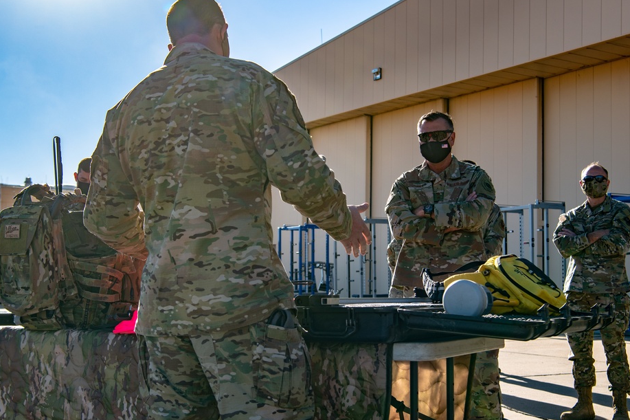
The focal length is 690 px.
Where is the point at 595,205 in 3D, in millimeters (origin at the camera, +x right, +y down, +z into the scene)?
(2438, -42, 5947)

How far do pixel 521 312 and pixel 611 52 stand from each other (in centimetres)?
1276

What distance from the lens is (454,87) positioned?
17.1 metres

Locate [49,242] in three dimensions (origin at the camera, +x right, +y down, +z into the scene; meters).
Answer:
(-1.31, 0.16, 3.41)

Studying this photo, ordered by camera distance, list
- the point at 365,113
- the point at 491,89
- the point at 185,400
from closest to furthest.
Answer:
the point at 185,400, the point at 491,89, the point at 365,113

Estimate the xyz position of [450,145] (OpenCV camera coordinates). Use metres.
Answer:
(0.81, -0.38, 4.08)

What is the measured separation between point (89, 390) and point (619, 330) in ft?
13.7

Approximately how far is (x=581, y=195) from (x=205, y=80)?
13.5m

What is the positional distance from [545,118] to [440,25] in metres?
3.81

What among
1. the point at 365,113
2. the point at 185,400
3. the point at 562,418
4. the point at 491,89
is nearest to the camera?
the point at 185,400

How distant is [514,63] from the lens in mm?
14895

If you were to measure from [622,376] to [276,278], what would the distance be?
13.5 feet

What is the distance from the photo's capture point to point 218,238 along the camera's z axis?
2101 mm

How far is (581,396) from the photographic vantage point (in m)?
5.37

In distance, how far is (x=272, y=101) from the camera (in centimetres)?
217

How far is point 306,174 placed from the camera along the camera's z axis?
7.01 feet

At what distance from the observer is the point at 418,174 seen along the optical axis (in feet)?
14.2

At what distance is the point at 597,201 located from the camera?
592 cm

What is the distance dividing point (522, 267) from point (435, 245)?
1482mm

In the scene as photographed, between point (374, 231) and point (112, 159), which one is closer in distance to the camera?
point (112, 159)

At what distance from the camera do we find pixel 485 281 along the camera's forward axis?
2515 millimetres

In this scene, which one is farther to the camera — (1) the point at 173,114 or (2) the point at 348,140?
(2) the point at 348,140

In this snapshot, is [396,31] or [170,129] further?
[396,31]
